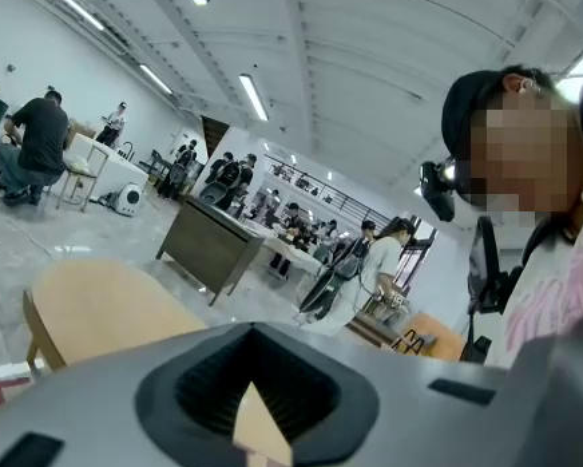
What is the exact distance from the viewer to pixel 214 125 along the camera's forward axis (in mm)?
3773

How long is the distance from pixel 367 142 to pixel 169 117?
13.659ft

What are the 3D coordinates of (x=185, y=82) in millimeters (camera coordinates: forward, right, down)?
(3271, -2151, -3311)

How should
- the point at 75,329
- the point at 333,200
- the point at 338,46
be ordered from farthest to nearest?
the point at 333,200
the point at 338,46
the point at 75,329

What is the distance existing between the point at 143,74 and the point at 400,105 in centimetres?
485.2

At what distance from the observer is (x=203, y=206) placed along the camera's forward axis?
163.6 cm

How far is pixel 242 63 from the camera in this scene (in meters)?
2.383

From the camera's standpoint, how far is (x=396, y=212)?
13.772 ft

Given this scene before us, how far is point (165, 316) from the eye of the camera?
0.596 meters

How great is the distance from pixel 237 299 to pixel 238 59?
329.3 cm

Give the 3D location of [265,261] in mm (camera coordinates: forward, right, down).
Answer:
(3935, -504, 560)

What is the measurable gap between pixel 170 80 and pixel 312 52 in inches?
125.78

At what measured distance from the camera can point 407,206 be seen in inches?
145.69

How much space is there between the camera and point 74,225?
107.3 cm

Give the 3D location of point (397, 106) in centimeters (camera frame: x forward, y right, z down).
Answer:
(201.6, 127.6, -141.3)

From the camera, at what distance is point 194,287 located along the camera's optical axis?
1.678m

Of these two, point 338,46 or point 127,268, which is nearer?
point 127,268

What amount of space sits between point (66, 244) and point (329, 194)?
4.147 m

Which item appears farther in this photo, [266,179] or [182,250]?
[266,179]

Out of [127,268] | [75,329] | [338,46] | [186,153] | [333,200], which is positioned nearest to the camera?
[75,329]

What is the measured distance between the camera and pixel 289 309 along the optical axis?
2632 mm

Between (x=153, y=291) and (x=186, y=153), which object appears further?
(x=186, y=153)

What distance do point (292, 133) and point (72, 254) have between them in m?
3.960
